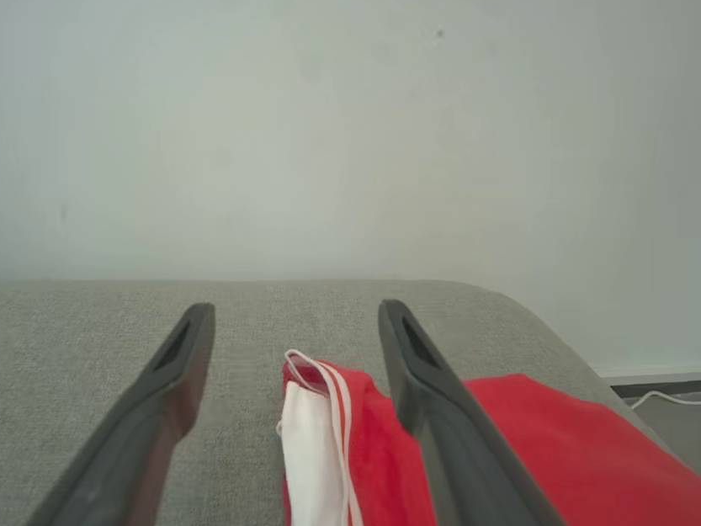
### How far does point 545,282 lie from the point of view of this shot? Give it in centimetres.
approximately 59.0 cm

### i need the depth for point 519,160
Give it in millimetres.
approximately 493 mm

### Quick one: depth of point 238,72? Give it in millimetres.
approximately 386 mm

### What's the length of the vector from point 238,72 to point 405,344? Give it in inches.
approximately 14.6 in

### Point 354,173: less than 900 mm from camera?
yes

